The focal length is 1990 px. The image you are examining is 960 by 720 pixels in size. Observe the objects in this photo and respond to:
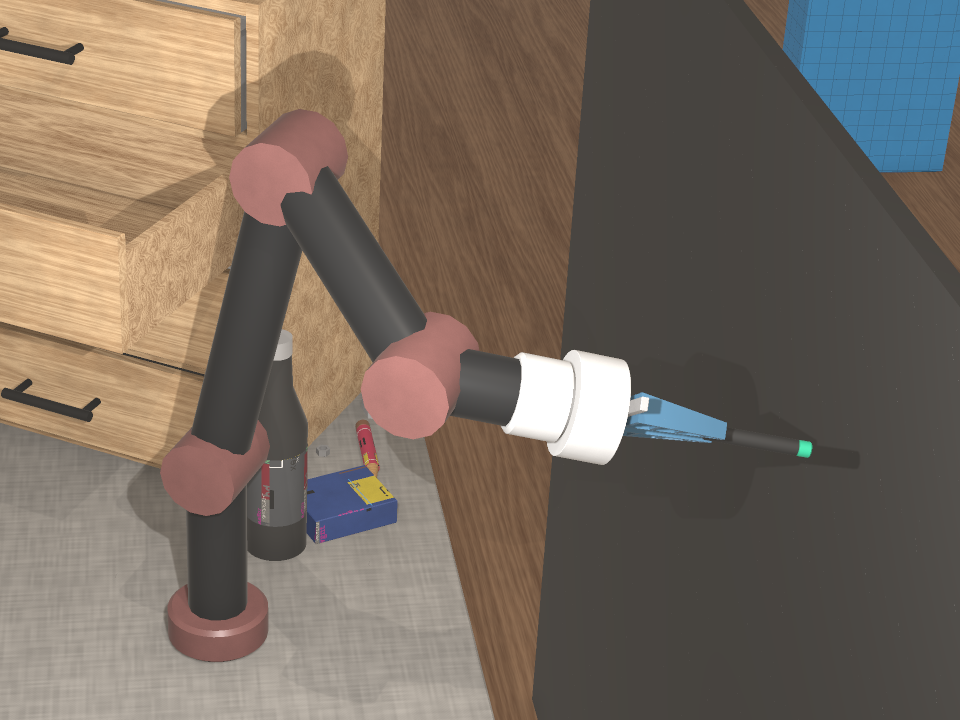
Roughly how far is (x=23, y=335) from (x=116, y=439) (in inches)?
5.57

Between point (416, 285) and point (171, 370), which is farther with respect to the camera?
point (416, 285)

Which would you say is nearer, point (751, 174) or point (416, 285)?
point (751, 174)

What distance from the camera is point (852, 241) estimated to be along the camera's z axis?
5.430 ft

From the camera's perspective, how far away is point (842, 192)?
5.496 ft

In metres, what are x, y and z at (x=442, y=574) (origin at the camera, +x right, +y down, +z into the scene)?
(-0.036, 0.206, 1.914)

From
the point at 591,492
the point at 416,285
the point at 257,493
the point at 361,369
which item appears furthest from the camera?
the point at 416,285

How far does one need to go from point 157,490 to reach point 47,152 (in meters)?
0.358

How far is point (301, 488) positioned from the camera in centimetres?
189.4

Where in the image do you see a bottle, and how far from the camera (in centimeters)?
[282,468], 186.8 centimeters

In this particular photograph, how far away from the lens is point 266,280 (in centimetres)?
159.1

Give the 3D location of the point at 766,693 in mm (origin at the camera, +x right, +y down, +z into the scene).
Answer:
(278, 324, 1932)

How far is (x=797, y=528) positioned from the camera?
182.2cm

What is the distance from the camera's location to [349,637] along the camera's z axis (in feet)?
5.973

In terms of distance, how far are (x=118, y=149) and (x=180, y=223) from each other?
0.786 ft

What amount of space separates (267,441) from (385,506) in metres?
0.257

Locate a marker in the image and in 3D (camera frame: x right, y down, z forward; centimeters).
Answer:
(367, 446), at (-11.8, 9.0, 207.8)

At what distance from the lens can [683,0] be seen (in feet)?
7.053

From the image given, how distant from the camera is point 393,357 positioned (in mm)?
1448
